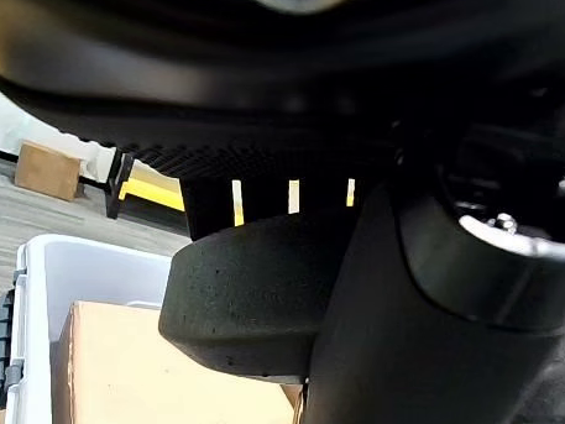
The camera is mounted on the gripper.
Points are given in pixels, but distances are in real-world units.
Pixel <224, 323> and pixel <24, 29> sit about sixty-two millimetres from each other.
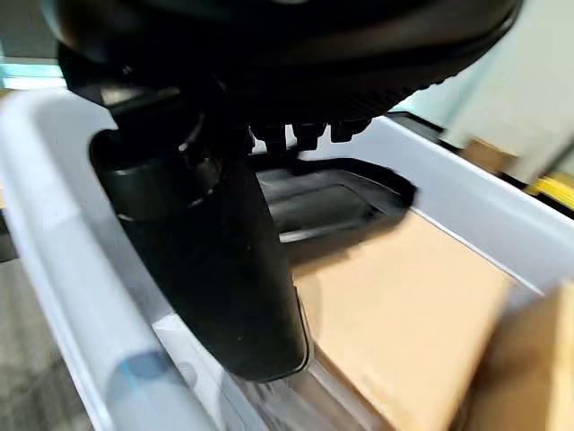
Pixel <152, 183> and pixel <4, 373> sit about six hundred fifty millimetres from each other.
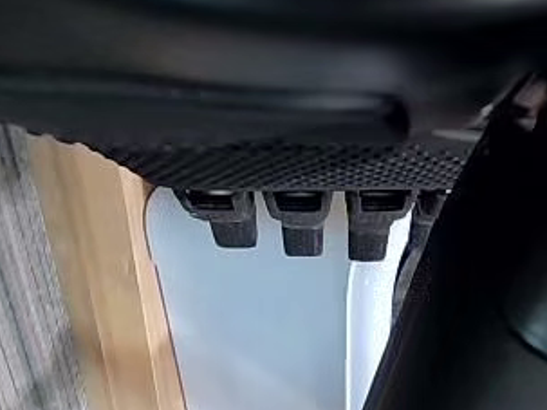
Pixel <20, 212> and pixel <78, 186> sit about one hundred millimetres from each other.
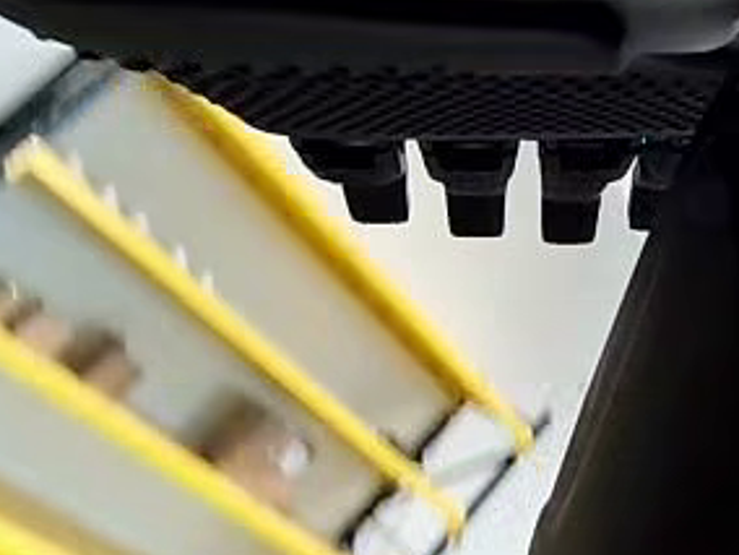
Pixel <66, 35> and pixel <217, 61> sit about thirteen millimetres from each other.
